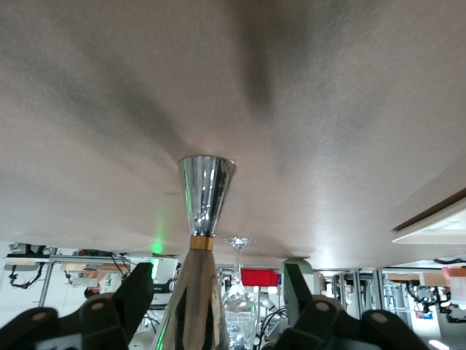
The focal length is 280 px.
camera to the shiny metal cup located at (193, 324) distance pls
Round it. Tell me briefly.
=> 15 centimetres or so.
How should I move, left or right, to get my gripper in line with the shiny metal cup located at (193, 324)? Answer in a sentence.
=> It's left for the shiny metal cup located at (193, 324).
